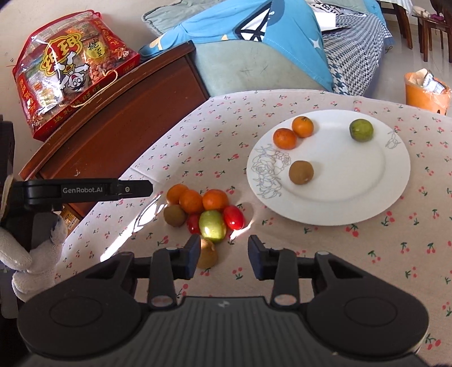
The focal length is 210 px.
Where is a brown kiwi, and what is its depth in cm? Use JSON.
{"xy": [301, 172], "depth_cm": 20.8}
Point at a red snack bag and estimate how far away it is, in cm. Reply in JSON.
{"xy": [70, 73], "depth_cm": 40.2}
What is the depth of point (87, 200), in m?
0.15
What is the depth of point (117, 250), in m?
0.27
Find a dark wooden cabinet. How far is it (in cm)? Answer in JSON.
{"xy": [112, 118], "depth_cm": 38.0}
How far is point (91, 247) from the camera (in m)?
0.30
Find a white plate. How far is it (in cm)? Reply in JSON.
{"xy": [367, 197], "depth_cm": 16.8}
